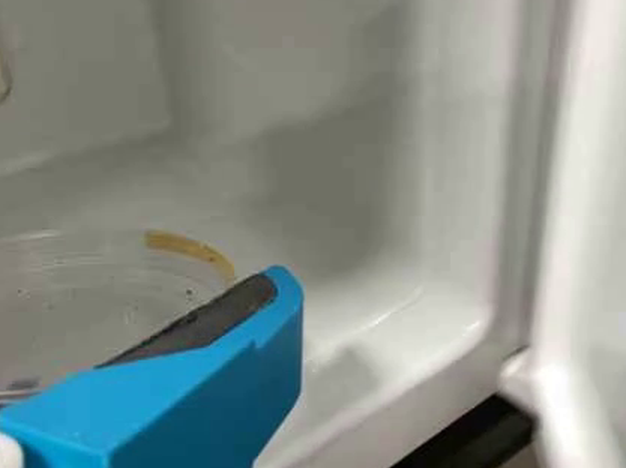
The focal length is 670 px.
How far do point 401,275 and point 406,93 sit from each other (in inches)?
2.99

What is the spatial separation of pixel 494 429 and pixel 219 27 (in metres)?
0.23

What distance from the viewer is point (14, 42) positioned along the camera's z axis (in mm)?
370

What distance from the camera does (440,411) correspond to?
0.25 meters

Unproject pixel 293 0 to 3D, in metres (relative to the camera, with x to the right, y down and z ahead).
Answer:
(-0.009, -0.105, 0.304)

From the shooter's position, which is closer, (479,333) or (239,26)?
(479,333)

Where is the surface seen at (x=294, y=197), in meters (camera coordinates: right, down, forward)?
(-0.009, -0.019, 0.341)

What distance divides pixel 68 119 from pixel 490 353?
276 millimetres

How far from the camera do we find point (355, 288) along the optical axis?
0.29 metres

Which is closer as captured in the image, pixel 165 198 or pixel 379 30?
pixel 379 30

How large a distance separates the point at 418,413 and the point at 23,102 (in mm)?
278

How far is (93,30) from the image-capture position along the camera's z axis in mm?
383

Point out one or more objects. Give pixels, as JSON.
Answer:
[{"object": "clear petri dish", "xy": [17, 321]}]

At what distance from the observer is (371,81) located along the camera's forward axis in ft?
0.93

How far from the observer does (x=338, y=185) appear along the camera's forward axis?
317 mm

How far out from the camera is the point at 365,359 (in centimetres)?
25.0

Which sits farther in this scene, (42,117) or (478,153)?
(42,117)

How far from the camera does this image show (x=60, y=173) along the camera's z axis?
15.87 inches
